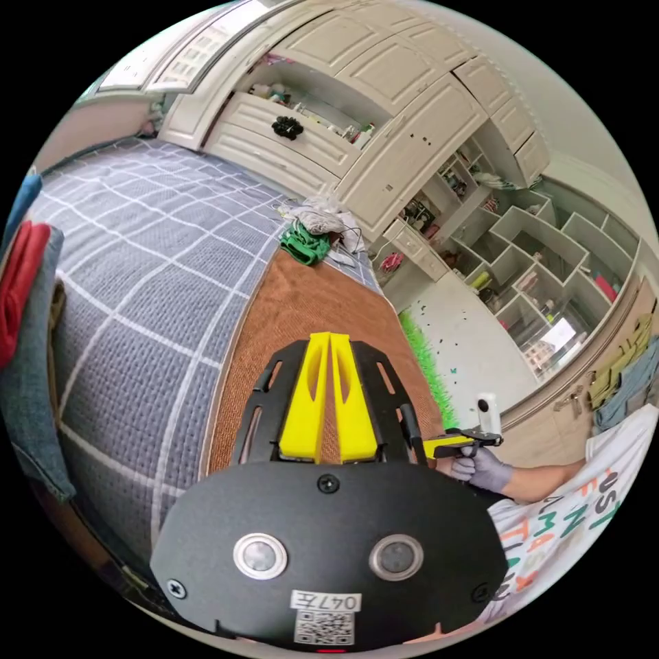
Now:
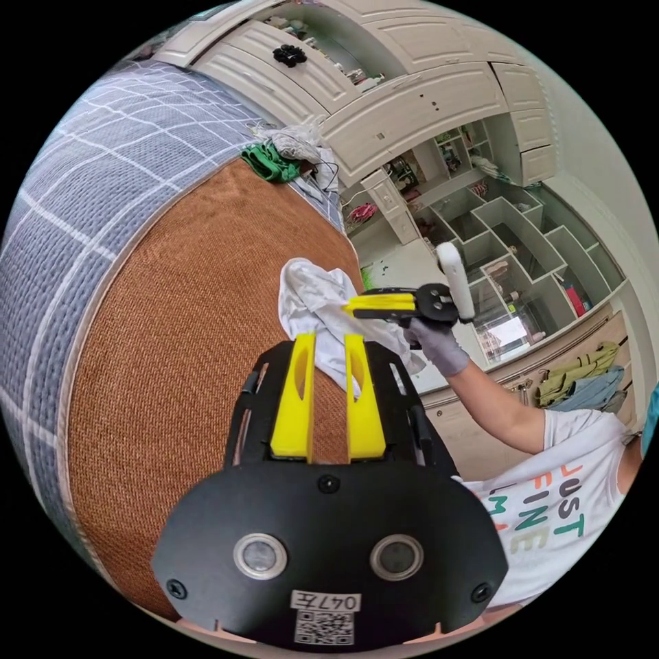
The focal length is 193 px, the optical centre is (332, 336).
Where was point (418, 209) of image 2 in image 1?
[440, 242]
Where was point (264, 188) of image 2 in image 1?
[307, 273]
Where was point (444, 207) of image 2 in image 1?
[464, 234]
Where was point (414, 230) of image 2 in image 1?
[443, 265]
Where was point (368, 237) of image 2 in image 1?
[401, 281]
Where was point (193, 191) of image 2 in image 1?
[257, 295]
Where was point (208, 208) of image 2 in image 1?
[272, 308]
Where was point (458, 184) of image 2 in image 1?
[470, 206]
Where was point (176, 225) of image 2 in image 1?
[255, 330]
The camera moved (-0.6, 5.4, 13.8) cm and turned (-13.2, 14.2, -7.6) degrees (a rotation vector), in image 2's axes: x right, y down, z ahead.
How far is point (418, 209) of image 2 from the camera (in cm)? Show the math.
Match in image 1: (440, 242)
Lens distortion: too large to triangulate
Depth by eye ≈ 211.2 cm
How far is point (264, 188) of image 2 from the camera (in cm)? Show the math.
Match in image 1: (307, 273)
Lens distortion: too large to triangulate
Depth by eye ≈ 53.0 cm
